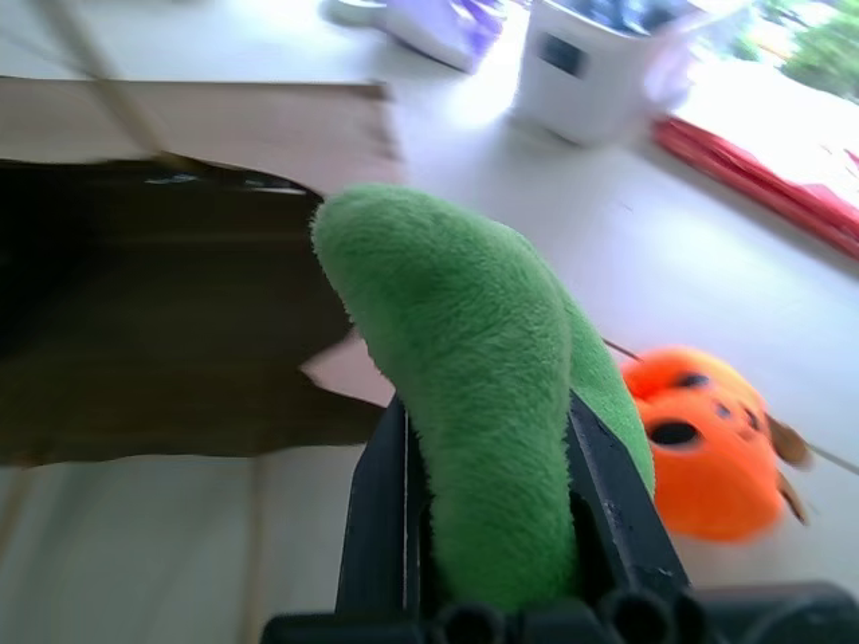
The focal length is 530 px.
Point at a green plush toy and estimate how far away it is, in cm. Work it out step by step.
Position in the image: (477, 377)
Opposite edges: (421, 192), (573, 578)
Apparent span = sqrt((573 - 421)^2 + (578 - 192)^2) = 415 px
Real span: about 5.5 cm
Distance from the camera = focal length * real span / apparent span = 530 * 5.5 / 415 = 7.0 cm
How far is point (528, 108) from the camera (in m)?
0.402
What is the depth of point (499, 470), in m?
0.060
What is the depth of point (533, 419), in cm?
6.3
